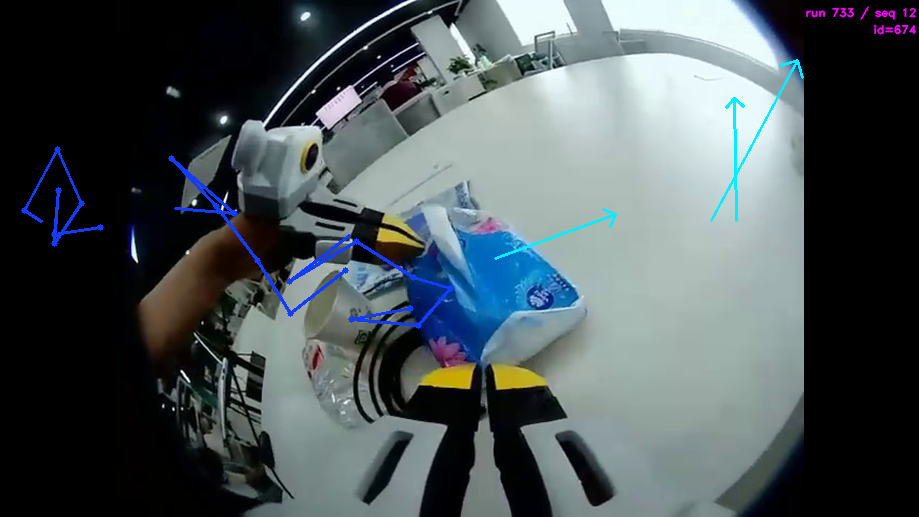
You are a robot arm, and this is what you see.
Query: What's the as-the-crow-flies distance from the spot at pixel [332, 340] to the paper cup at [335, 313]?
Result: About 3.1 cm.
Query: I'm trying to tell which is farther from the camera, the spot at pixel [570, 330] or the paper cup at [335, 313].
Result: The paper cup at [335, 313].
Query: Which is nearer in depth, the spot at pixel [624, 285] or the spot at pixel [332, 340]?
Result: The spot at pixel [624, 285].
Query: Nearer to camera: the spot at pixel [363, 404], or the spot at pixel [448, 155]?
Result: The spot at pixel [363, 404].
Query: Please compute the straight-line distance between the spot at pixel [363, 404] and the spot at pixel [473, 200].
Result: About 29.2 cm.
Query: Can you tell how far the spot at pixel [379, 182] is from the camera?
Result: About 63.5 cm.
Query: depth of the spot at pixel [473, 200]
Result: About 30.8 cm.
